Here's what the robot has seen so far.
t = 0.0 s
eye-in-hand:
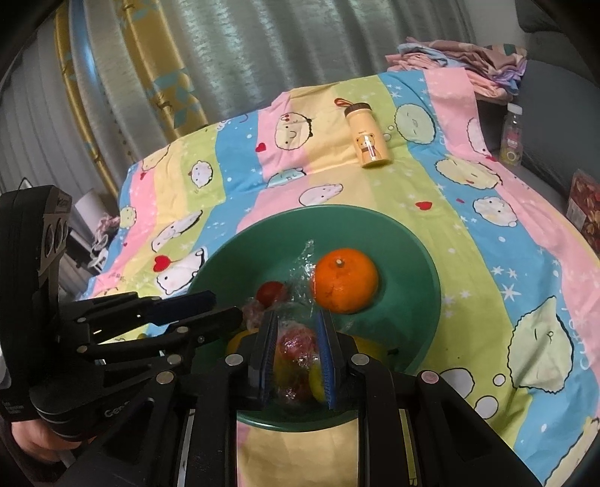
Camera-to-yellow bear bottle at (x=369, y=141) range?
I'd say 40.9 cm.
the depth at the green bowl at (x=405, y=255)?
Approximately 18.0 cm.
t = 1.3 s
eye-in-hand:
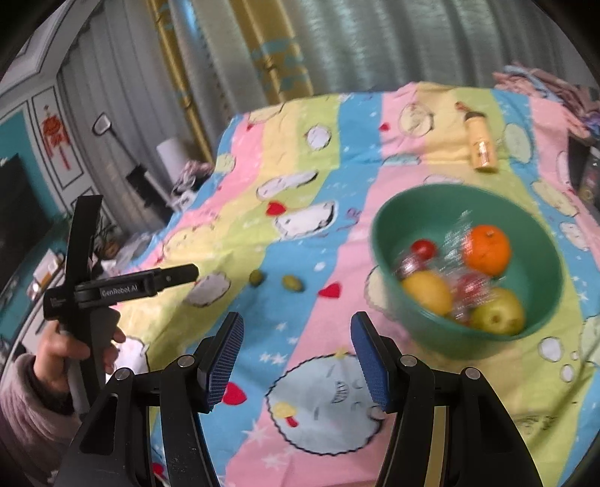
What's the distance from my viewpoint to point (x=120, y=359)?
Approximately 25.9 cm.
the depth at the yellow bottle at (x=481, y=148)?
Its depth is about 35.0 cm.
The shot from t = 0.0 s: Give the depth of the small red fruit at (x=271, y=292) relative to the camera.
Looks like 24.1 cm.
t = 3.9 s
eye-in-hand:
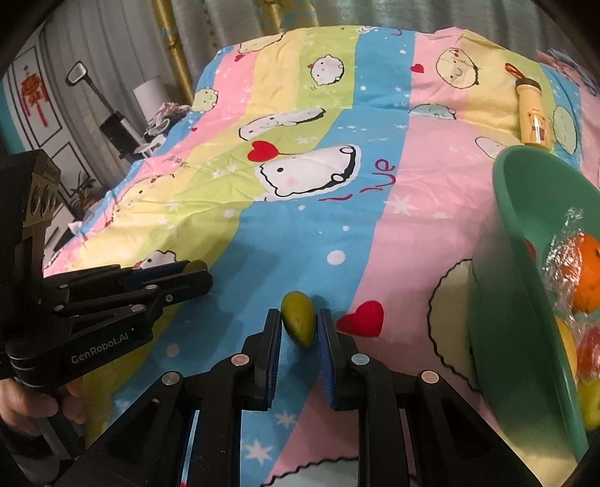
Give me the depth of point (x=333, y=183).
I'd estimate 22.5 cm.
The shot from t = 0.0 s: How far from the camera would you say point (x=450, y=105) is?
It's about 38.2 cm away.
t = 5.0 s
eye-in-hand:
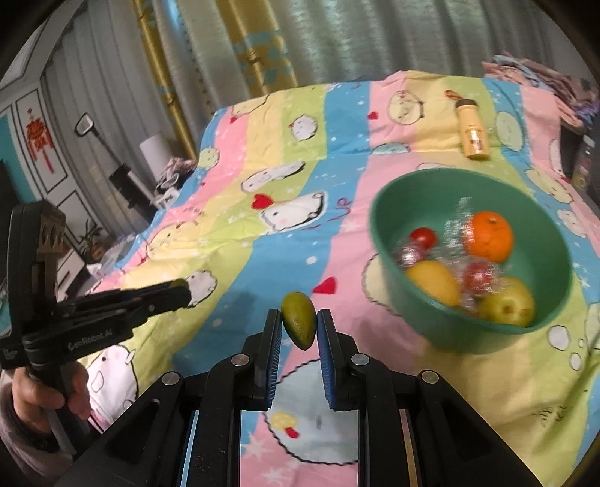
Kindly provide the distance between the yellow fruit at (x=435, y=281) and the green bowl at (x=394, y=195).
Straight line: 10.5 cm.
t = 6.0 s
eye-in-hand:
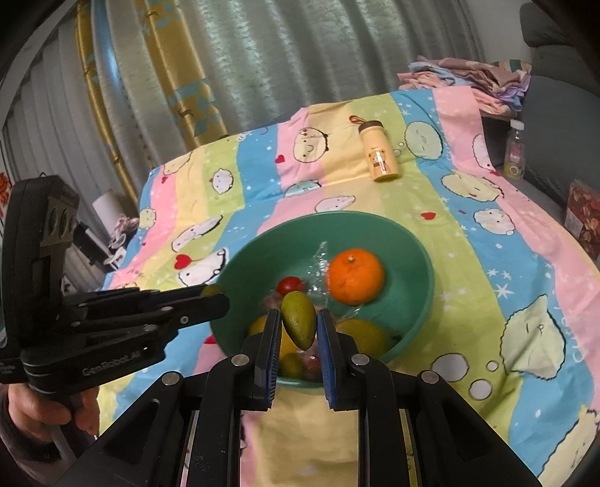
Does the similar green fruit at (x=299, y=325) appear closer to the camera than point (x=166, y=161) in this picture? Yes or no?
yes
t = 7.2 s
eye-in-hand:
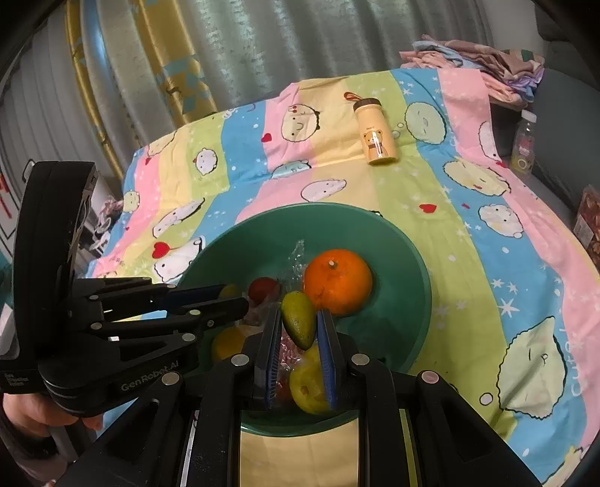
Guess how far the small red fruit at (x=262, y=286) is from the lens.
24.0 cm.
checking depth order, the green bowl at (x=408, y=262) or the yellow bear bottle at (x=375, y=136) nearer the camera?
The green bowl is the nearer one.
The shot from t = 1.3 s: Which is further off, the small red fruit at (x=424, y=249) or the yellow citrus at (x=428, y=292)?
The small red fruit is deeper.
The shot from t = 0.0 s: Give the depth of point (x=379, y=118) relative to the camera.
About 44.0 cm from the camera.
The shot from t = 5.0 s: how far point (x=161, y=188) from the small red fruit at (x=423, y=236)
About 88.3 cm, straight-line.
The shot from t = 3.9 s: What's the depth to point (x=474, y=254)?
Approximately 11.9 cm.
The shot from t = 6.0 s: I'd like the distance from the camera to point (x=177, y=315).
Roughly 12.5 cm.
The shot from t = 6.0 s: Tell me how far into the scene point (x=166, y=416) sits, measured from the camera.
About 4.7 cm from the camera.
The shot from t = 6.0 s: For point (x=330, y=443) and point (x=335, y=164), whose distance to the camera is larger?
I'd go with point (x=335, y=164).
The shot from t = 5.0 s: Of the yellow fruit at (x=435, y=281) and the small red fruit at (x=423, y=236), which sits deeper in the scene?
The small red fruit, I'd say.
